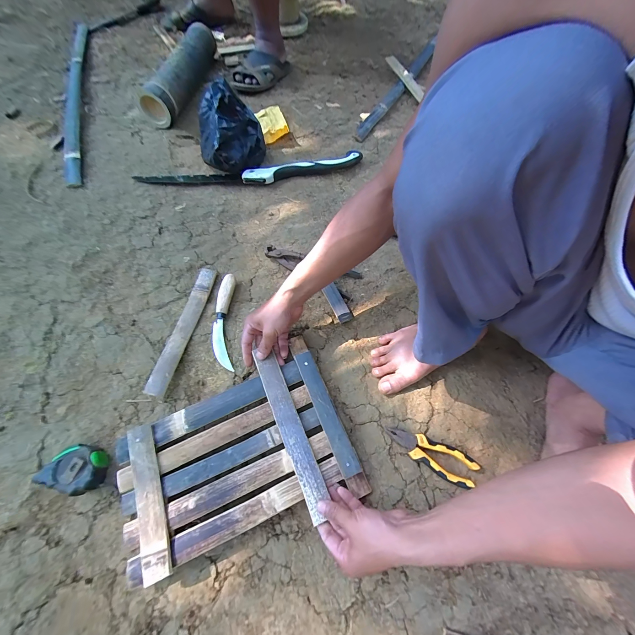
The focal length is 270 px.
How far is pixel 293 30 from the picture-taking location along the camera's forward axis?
1.067 metres

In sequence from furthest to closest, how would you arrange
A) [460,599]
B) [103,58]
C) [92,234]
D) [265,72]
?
1. [103,58]
2. [265,72]
3. [92,234]
4. [460,599]

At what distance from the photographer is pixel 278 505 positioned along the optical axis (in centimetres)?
40.3

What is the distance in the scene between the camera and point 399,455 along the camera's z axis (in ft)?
1.482

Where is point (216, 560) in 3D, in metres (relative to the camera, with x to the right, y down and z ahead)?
(-0.152, 0.367, 0.408)

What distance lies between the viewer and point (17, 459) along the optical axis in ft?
1.496

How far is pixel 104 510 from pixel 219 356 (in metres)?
0.289

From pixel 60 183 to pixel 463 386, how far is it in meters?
1.098

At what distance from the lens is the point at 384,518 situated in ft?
1.119

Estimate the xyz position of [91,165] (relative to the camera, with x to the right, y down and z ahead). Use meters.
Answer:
(-0.631, -0.424, 0.755)

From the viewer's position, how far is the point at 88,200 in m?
0.690

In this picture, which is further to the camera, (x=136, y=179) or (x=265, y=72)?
(x=265, y=72)

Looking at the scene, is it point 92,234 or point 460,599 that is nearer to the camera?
point 460,599

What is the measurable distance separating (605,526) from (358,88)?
1.247m

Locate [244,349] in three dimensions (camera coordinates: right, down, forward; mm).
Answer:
(-135, 58, 496)

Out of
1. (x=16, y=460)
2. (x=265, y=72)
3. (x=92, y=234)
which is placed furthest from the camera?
(x=265, y=72)

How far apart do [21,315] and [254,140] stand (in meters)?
0.644

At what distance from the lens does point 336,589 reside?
39.7 centimetres

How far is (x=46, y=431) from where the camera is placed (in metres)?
0.476

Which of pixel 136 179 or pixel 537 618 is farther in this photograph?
pixel 136 179

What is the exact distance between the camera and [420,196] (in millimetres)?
184

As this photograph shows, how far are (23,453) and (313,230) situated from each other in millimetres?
688

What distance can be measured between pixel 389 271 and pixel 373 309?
97mm
